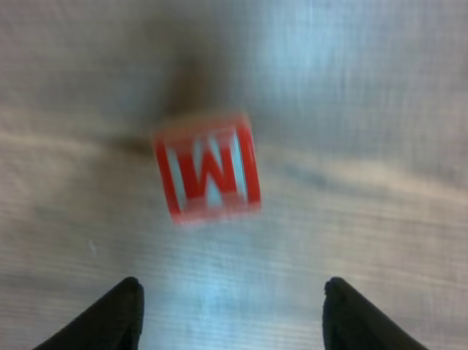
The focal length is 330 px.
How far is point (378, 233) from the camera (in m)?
0.144
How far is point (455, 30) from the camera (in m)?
0.120
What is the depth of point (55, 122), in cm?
12.7
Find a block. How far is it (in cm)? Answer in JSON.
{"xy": [204, 150], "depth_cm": 10.0}
